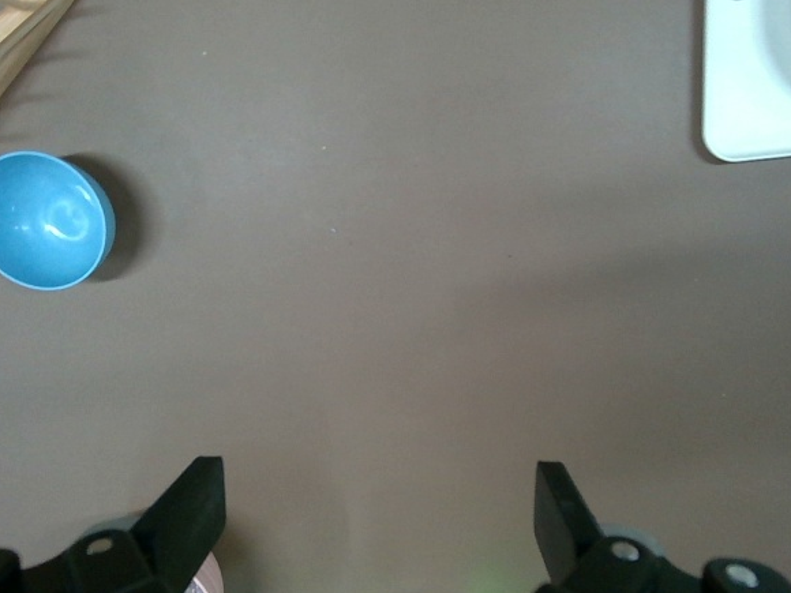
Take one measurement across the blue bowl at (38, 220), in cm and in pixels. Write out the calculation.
True size: about 13.6 cm
Opposite edges: (45, 154), (45, 289)
Size in pixels = 289 - 154 = 135 px
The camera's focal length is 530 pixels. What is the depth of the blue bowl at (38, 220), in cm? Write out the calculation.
Distance = focal length * true size / size in pixels = 530 * 13.6 / 135 = 53.4 cm
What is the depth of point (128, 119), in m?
0.54
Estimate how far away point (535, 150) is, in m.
0.55
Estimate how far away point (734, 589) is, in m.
0.09
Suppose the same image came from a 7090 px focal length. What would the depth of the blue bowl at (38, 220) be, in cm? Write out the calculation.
Distance = focal length * true size / size in pixels = 7090 * 13.6 / 135 = 714.3 cm
